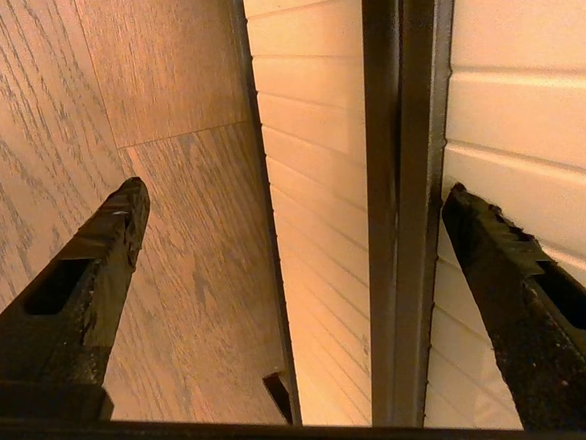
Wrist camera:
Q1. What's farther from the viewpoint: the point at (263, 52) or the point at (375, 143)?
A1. the point at (263, 52)

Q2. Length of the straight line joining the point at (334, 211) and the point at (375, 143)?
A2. 0.073 meters

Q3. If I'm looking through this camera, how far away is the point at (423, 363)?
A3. 0.163 meters

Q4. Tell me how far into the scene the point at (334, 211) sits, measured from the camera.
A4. 0.209 meters

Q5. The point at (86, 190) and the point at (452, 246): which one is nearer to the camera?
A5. the point at (452, 246)

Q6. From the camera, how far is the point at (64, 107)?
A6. 0.306 meters

